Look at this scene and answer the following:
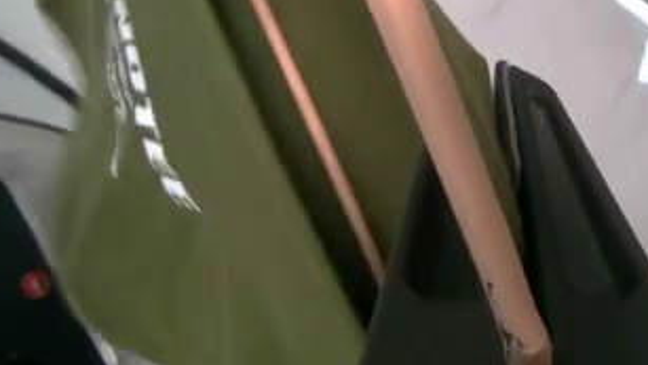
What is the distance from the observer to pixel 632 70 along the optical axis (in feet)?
4.55

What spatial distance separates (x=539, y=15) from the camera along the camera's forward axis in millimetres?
1361

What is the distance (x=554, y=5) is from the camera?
1378mm

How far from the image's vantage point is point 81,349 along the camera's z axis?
0.79 m

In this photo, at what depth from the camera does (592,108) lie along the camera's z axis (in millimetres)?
1335

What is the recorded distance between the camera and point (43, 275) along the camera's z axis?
2.614ft

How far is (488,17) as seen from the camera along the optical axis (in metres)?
1.33

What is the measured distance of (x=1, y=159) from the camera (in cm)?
81.7

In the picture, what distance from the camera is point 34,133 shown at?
33.10 inches

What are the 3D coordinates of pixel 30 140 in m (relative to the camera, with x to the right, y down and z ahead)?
(-0.330, -0.051, 0.834)
